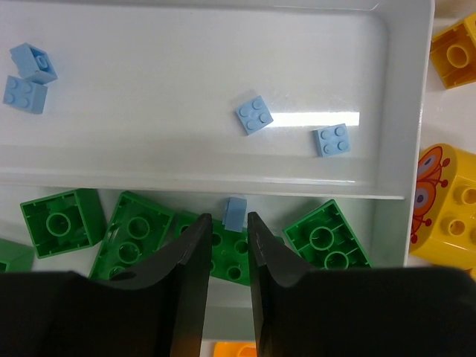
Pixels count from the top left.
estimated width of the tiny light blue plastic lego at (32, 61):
1.8 cm
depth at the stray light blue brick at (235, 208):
16.3 cm
